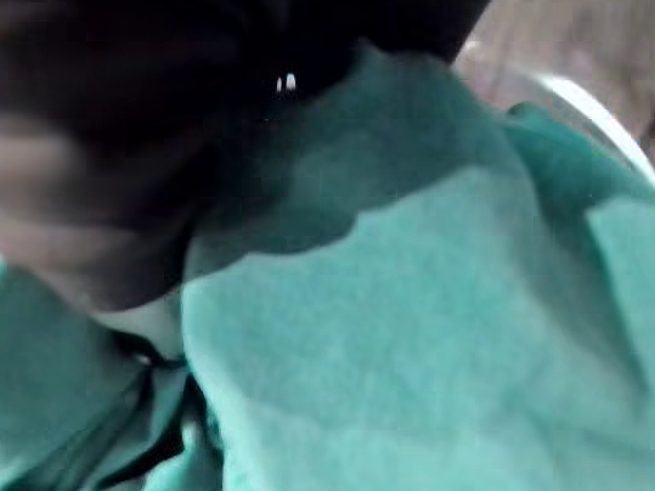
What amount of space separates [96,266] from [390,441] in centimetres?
5.8

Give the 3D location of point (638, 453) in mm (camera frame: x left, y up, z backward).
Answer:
(-49, -33, -60)

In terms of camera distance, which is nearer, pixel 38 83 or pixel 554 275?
pixel 38 83

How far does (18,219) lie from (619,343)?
0.102 meters

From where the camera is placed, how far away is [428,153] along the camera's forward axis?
0.069 m

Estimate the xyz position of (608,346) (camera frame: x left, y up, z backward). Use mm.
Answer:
(-48, -18, -66)

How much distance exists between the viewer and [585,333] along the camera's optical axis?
2.59 inches

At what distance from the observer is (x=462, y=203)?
0.068 m

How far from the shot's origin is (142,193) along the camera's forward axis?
0.060 metres

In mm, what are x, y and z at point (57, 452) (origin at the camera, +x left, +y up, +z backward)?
(55, -43, -73)

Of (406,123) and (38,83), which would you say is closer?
(38,83)

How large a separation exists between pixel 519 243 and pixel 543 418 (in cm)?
2.9

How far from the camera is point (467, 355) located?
64 millimetres

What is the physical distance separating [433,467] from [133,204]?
0.211 feet

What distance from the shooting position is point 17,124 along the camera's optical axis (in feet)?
0.157

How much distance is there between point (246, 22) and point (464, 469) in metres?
0.075

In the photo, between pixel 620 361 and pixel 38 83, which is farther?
pixel 620 361

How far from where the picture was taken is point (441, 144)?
0.226 feet

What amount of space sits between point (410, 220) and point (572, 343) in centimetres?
3.4

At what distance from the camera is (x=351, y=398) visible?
6.3 centimetres

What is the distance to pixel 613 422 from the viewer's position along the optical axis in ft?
0.202
